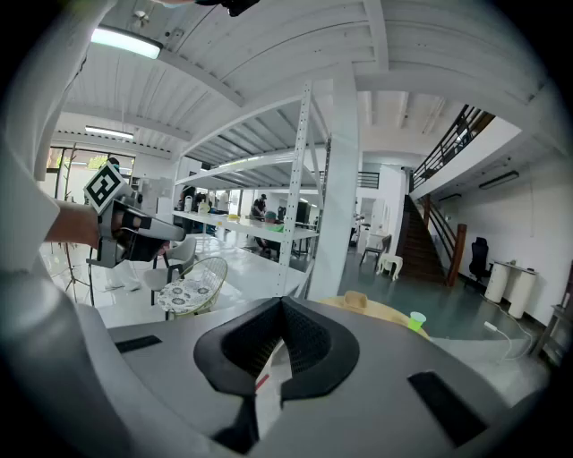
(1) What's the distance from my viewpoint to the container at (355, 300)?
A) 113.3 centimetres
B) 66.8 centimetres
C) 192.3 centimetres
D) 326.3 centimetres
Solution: B) 66.8 centimetres
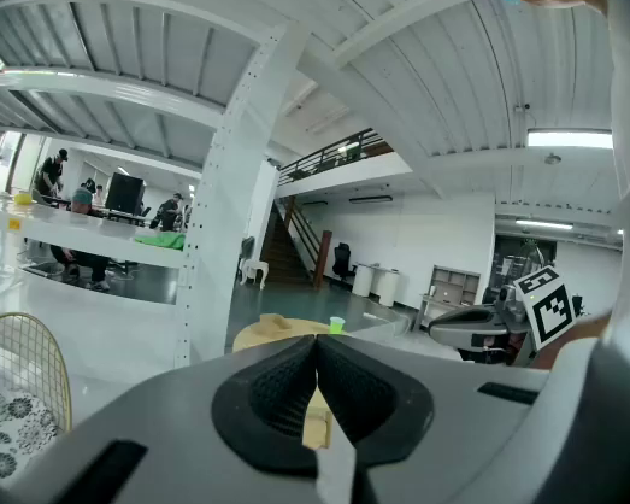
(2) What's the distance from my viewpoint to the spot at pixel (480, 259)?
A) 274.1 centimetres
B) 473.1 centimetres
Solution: A) 274.1 centimetres
